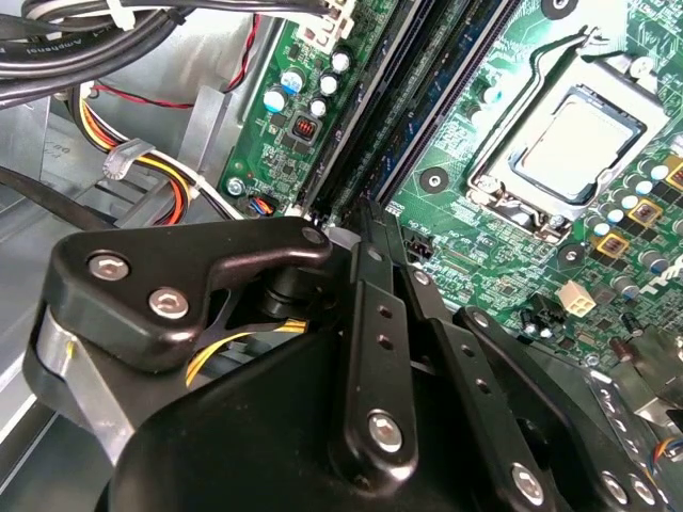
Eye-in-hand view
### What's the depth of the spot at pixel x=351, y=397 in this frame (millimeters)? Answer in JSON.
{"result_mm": 68}

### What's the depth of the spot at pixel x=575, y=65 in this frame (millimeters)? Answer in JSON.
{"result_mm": 148}

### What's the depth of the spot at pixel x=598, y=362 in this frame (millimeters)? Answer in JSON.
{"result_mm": 227}

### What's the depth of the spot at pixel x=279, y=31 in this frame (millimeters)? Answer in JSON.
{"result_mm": 149}

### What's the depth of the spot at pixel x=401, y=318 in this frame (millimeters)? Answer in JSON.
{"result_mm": 96}

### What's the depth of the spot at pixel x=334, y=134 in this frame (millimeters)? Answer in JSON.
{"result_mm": 157}

